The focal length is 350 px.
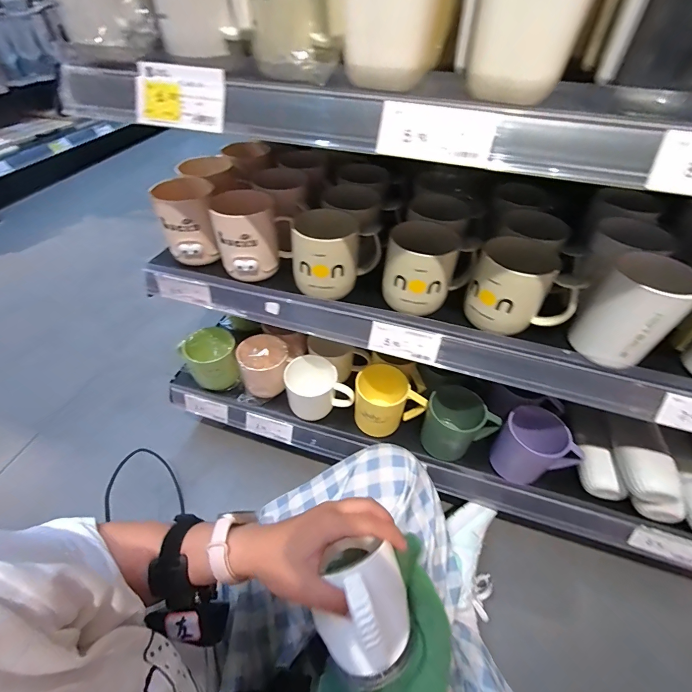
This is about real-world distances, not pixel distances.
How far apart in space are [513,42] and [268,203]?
0.304 meters

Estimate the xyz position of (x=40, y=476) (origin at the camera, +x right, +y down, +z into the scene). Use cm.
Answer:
(-60.0, 25.7, 67.9)

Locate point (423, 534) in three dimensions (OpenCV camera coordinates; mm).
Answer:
(101, 246, 450)

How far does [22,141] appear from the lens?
1.462m

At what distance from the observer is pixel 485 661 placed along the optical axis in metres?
0.442

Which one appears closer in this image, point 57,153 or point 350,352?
point 350,352

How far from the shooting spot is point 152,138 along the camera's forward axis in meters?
1.828

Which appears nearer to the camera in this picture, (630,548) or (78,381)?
(630,548)

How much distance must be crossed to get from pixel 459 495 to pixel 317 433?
25.3cm

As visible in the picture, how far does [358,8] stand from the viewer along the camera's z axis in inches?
10.30

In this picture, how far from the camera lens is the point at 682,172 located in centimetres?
24.7

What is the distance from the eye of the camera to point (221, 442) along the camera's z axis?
0.726 meters

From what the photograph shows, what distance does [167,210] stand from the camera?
0.466 meters

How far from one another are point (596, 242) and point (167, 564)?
57.0cm

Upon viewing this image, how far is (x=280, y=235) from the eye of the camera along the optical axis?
0.486m

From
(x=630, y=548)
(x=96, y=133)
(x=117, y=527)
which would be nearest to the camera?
(x=117, y=527)

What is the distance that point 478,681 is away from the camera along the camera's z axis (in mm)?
421

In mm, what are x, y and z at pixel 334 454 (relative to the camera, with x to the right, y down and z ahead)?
(-20, 185, 592)

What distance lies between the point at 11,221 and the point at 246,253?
1528 mm

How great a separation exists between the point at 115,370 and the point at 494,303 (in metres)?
0.895

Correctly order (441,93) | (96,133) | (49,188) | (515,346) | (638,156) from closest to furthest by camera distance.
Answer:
(638,156)
(441,93)
(515,346)
(49,188)
(96,133)

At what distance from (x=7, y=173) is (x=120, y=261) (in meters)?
0.803

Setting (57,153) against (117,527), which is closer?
(117,527)
